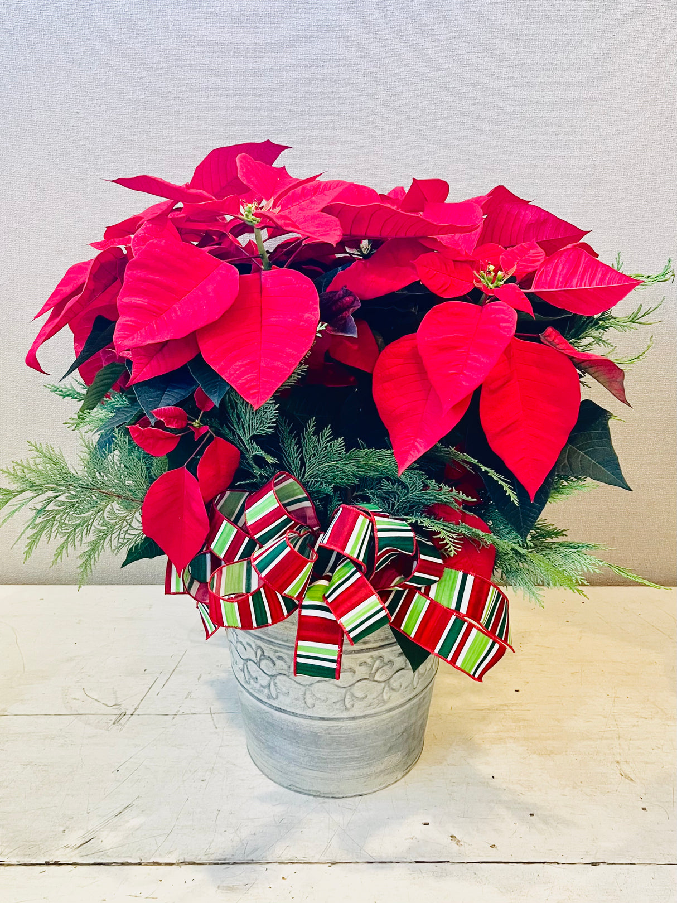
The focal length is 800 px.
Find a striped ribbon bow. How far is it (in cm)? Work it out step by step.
Pixel: (338, 580)
Edge pixels: (168, 561), (509, 624)
Size in the image = √((509 - 168)² + (624 - 561)²) = 347 px
Actual size ≈ 28.0 cm
Distance = focal length · actual size / size in the image = 800 · 28.0 / 347 = 64.6 cm
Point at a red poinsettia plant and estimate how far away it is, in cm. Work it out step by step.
Pixel: (346, 362)
Edge pixels: (39, 312), (625, 402)
Size in the image = √((625 - 39)² + (402 - 312)²) = 593 px
Actual size ≈ 46.3 cm
Distance = focal length · actual size / size in the image = 800 · 46.3 / 593 = 62.5 cm
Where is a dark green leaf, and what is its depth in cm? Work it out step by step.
Pixel: (592, 449)
Edge pixels: (583, 401), (598, 482)
Size in the image = √((598 - 583)² + (482 - 401)²) = 82 px
Actual size ≈ 6.5 cm
Distance = focal length · actual size / size in the image = 800 · 6.5 / 82 = 63.4 cm
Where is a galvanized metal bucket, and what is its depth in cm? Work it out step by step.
Pixel: (330, 711)
Edge pixels: (238, 688), (422, 737)
Size in the image = √((422 - 238)² + (737 - 688)²) = 190 px
Actual size ≈ 17.5 cm
Distance = focal length · actual size / size in the image = 800 · 17.5 / 190 = 73.7 cm
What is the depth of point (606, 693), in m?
0.915
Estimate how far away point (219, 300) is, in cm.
54.6
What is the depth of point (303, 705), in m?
0.721
